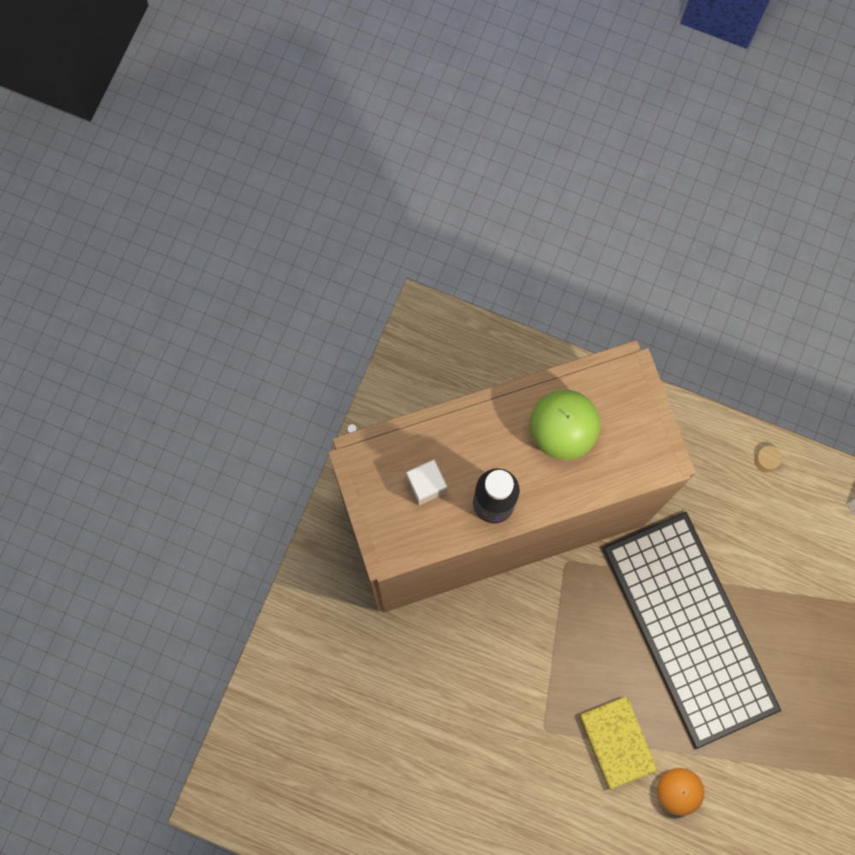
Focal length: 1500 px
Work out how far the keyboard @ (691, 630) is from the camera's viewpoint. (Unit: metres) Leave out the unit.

2.07

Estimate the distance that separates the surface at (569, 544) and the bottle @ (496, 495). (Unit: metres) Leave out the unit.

0.43

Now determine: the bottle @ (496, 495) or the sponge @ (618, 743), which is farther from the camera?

sponge

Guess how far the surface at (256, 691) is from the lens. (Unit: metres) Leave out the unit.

2.07

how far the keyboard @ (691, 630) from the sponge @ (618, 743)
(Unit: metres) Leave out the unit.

0.19

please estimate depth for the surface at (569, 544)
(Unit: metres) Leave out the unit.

2.03

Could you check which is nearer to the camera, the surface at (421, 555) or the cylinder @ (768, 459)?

surface at (421, 555)

